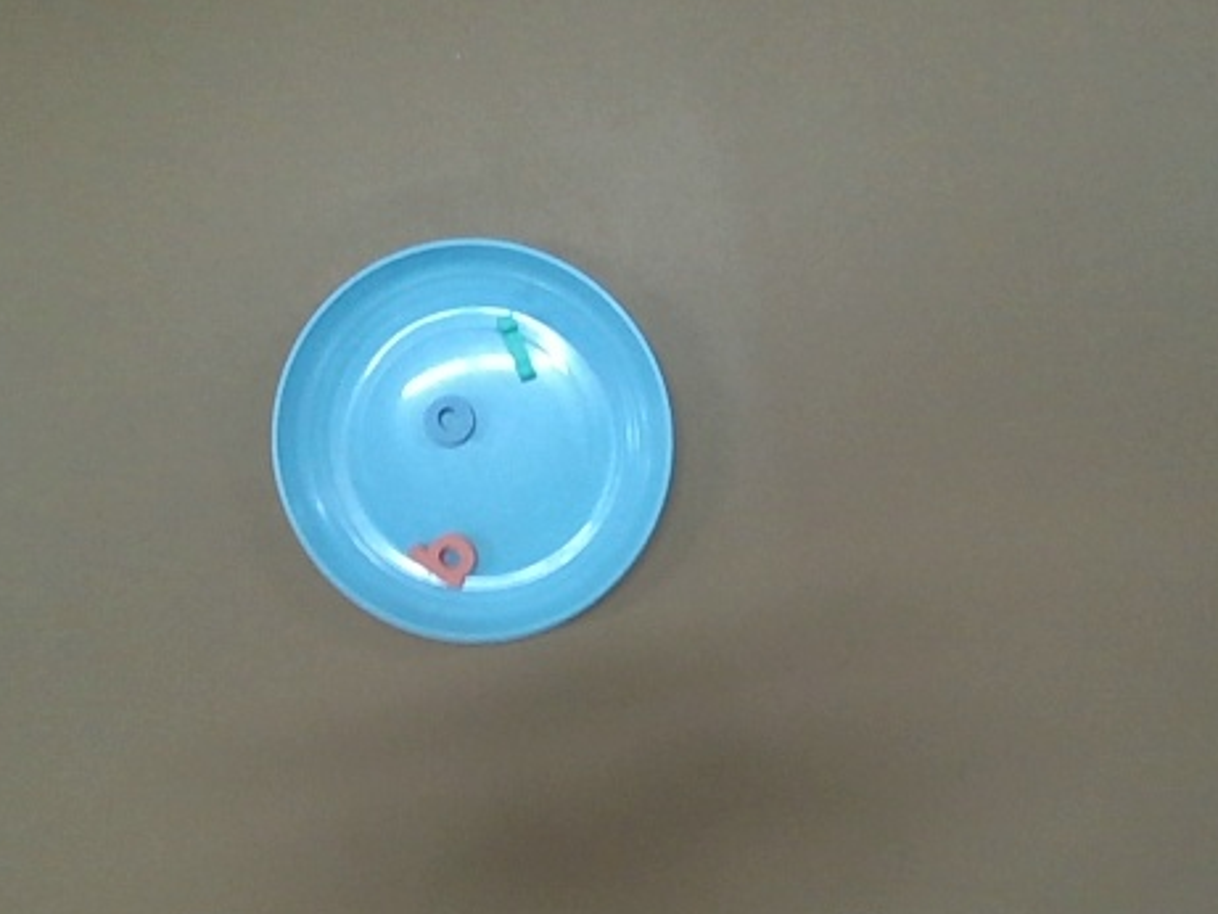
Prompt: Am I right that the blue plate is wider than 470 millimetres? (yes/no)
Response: no

